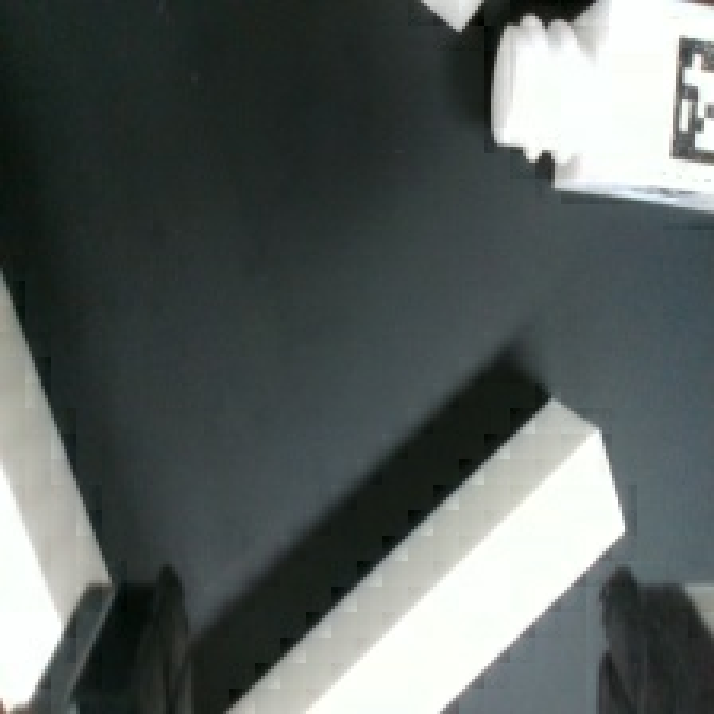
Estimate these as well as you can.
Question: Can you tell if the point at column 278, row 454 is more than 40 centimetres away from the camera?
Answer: nope

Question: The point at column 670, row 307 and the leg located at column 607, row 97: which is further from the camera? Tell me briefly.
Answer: I'd go with the point at column 670, row 307.

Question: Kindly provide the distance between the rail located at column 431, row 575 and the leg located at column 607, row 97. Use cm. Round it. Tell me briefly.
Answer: About 9 centimetres.

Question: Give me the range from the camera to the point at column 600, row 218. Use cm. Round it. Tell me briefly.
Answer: 18 centimetres from the camera.

